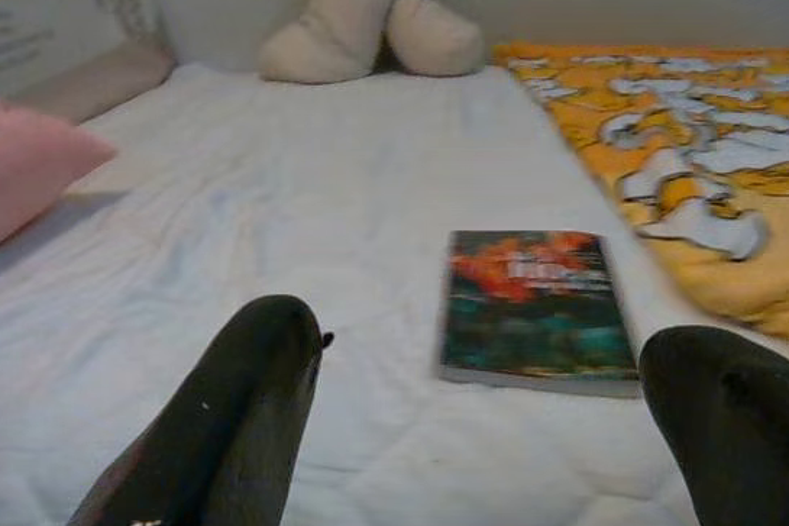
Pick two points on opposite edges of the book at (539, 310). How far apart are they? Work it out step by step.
Actual size ≈ 13.4 cm
Opposite edges: (446, 304), (623, 316)
Apparent size = √((623 - 446)² + (316 - 304)²) = 177 px
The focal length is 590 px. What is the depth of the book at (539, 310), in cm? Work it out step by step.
Depth = focal length × actual size / apparent size = 590 × 13.4 / 177 = 44.7 cm
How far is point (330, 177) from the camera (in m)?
0.72
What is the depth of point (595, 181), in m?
0.69
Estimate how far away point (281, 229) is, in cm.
59.5
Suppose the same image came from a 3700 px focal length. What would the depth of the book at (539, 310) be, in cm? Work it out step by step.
Depth = focal length × actual size / apparent size = 3700 × 13.4 / 177 = 280.1 cm
